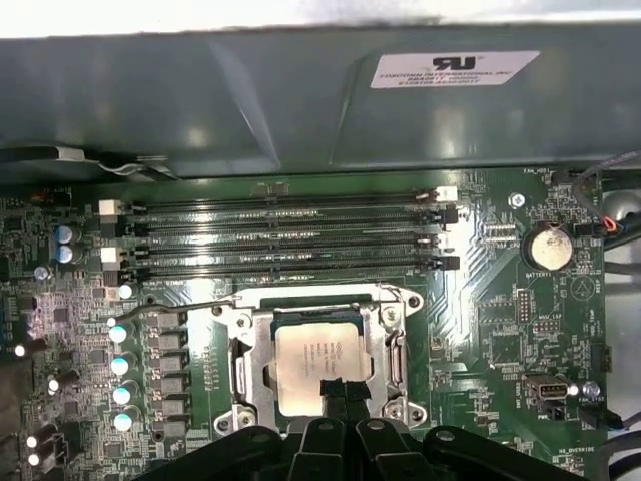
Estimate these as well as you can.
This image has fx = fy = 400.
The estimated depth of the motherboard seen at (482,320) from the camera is twenty centimetres.
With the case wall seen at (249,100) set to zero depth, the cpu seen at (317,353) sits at nine centimetres.
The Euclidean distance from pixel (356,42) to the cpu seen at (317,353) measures fifteen centimetres.
